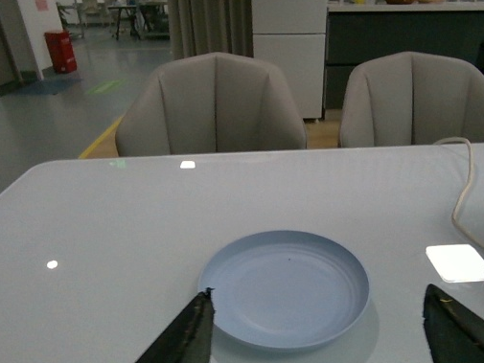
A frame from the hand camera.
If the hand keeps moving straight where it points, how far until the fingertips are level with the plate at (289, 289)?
0.272m
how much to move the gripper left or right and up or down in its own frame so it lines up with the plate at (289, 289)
right 0.012m / down 0.247m
